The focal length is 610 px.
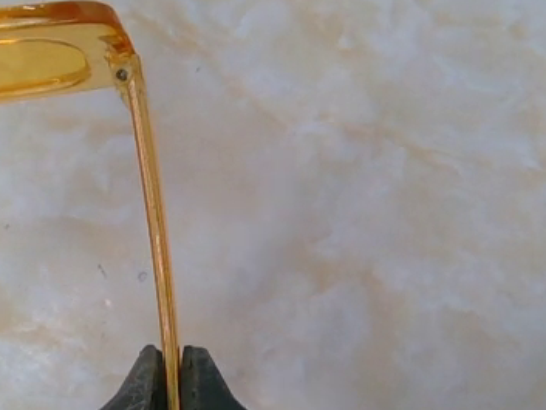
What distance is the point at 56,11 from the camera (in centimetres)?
10.8

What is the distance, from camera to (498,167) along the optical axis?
0.235 meters

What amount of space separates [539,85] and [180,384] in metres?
0.189

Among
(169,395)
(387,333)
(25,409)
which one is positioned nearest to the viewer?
(169,395)

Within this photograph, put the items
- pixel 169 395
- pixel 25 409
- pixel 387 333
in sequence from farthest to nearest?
1. pixel 387 333
2. pixel 25 409
3. pixel 169 395

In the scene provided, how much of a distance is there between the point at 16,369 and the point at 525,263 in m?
0.188

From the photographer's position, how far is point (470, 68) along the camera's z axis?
238 mm

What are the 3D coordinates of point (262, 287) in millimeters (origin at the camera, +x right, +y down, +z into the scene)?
(-4, 30, 217)

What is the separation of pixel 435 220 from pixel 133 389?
0.498 ft

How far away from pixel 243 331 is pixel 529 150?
0.407 ft

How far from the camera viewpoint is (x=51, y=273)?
207mm

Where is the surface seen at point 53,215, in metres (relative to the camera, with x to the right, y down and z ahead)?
(-0.078, 0.004, 0.210)

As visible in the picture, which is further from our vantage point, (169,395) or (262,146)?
(262,146)

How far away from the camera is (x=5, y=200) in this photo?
0.208 m

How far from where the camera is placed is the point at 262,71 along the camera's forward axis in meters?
0.227

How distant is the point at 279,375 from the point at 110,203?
0.283ft

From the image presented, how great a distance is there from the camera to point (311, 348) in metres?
0.217

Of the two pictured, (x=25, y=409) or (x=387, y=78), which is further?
(x=387, y=78)

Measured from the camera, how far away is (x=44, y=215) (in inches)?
8.23

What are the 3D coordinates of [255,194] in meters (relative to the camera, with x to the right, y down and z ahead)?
(-0.007, -0.004, 0.221)

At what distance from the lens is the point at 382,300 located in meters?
0.223

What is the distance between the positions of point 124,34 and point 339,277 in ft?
0.430

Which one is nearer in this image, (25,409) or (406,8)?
(25,409)
